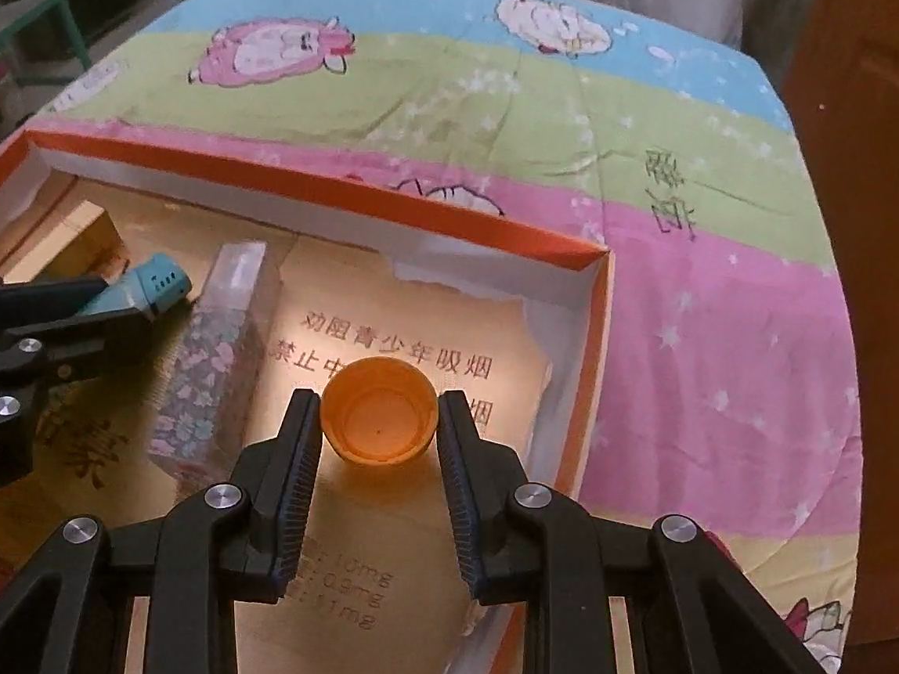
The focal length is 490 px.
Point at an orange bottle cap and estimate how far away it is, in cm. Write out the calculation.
Location: (380, 412)
Opposite edges: (379, 357), (379, 465)
Size in the image = 465 - 357 = 108 px
Physical size ≈ 2.9 cm
Distance = focal length × physical size / size in the image = 490 × 2.9 / 108 = 13.2 cm
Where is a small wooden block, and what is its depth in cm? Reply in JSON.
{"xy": [84, 239], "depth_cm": 17.8}
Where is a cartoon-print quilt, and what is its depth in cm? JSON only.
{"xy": [568, 115], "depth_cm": 23.4}
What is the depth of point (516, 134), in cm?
22.4
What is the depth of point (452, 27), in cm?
30.0
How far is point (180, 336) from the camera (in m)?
0.161
